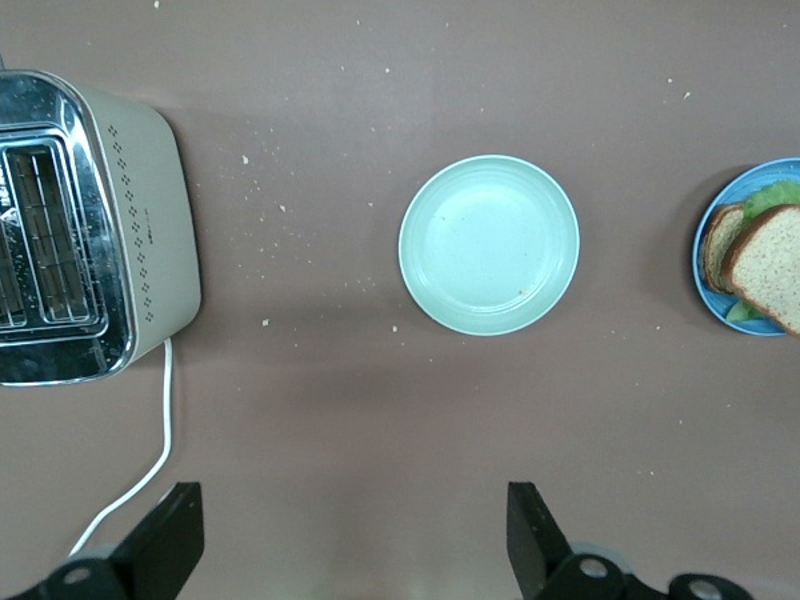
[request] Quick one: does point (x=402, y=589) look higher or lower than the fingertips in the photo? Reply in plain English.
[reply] Point (x=402, y=589) is lower in the photo.
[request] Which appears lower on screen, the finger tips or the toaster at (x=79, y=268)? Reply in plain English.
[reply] The finger tips are lower in the picture.
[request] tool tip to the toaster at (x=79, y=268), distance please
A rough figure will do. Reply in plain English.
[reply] The separation between the fingertips and the toaster at (x=79, y=268) measures 0.35m.
